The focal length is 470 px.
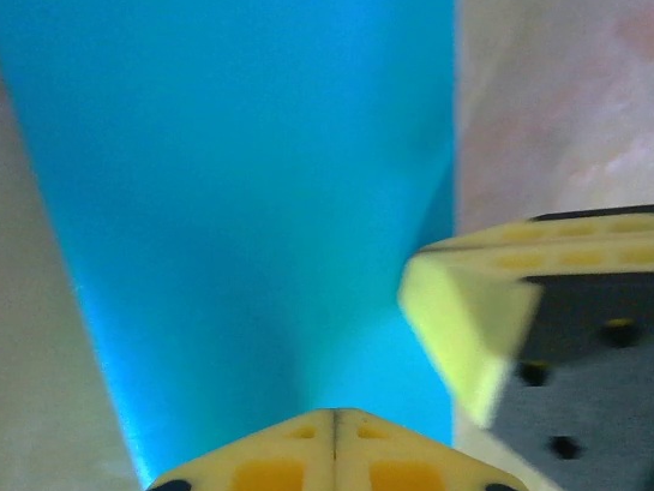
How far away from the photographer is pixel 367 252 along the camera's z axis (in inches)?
4.52

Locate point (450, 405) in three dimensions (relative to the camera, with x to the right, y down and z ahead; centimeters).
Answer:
(4.1, 5.3, 15.5)

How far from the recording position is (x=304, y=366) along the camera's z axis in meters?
0.110

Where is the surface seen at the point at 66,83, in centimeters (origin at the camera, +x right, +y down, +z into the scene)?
(-3.8, -2.3, 6.8)

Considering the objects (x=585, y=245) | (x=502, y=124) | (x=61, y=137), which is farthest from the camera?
(x=502, y=124)

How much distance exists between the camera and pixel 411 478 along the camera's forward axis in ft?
0.234

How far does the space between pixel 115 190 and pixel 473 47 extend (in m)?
0.096

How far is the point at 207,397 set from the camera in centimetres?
9.4

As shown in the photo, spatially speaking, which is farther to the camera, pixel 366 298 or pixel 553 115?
pixel 553 115

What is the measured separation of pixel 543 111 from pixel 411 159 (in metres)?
0.063

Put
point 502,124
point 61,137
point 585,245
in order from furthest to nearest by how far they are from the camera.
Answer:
1. point 502,124
2. point 585,245
3. point 61,137

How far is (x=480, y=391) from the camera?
98 millimetres

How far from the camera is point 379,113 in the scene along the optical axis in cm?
10.8

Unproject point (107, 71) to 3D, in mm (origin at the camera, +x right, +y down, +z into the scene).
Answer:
(-33, -26, 71)

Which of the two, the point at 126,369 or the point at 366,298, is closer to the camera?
the point at 126,369

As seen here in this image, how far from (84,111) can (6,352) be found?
0.038m

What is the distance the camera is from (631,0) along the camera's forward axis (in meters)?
0.174

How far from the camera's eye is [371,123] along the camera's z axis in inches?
4.20

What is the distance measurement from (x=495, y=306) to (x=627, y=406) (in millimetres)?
29

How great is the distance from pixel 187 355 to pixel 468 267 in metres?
0.061

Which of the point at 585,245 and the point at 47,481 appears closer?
the point at 47,481

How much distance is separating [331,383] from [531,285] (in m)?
0.055

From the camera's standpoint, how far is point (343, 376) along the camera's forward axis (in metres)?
0.119
